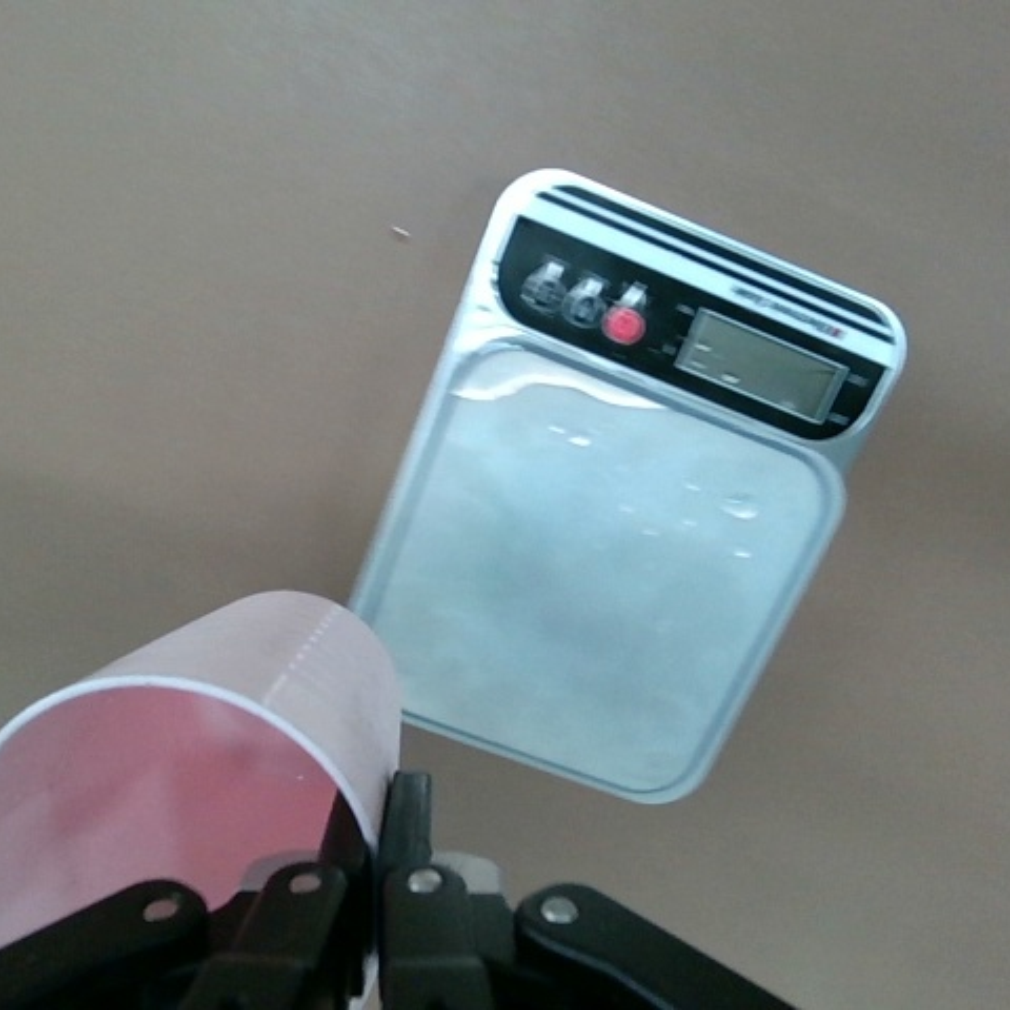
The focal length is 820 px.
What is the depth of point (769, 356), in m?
0.27
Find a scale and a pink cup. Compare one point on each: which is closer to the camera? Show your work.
Scale: at (613, 510), depth ≈ 27.7 cm
Pink cup: at (192, 762), depth ≈ 21.3 cm
Comparison: 21.3 < 27.7
Closer to the camera: pink cup
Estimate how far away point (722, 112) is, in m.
0.27
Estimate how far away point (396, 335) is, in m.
0.30
